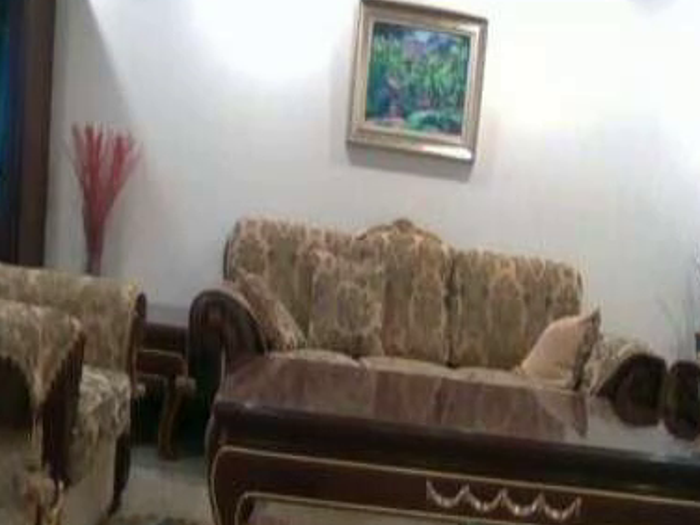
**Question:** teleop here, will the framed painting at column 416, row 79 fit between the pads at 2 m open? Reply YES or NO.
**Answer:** YES.

